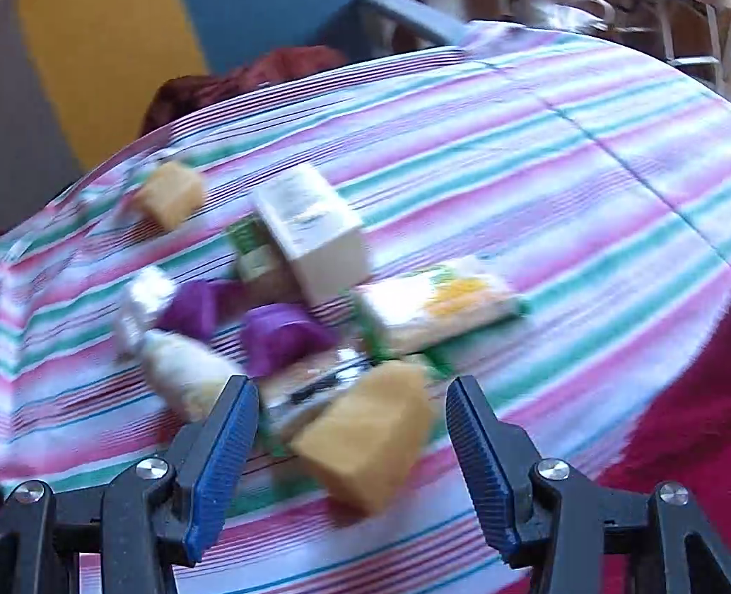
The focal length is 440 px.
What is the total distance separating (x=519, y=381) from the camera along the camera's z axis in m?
0.244

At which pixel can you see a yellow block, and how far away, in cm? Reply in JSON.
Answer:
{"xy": [361, 432], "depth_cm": 18.5}

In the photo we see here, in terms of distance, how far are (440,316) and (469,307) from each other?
0.77 inches

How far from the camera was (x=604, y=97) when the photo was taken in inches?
16.09

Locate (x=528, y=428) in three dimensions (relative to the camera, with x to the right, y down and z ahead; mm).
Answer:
(91, 75, 225)

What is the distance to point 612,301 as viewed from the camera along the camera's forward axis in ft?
0.861

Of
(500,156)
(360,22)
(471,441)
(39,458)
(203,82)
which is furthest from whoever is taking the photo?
(360,22)

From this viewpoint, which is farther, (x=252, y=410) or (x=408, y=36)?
(x=408, y=36)

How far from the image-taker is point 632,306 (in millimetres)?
256

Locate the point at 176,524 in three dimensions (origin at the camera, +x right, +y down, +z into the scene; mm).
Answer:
(-34, 42, 67)

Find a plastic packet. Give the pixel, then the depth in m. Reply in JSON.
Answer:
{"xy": [439, 312], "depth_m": 0.244}

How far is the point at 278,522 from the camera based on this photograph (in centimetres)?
21.6

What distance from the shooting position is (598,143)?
364mm

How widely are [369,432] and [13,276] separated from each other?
481 millimetres

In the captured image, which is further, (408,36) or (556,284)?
(408,36)

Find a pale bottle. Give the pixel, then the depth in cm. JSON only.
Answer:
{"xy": [184, 375], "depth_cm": 22.3}

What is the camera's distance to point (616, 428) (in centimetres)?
21.1

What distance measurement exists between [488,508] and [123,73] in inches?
40.47

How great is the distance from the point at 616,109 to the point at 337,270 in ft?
1.203

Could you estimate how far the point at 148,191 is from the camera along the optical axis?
1.242 ft

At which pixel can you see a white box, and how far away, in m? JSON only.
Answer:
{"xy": [312, 234], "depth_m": 0.281}
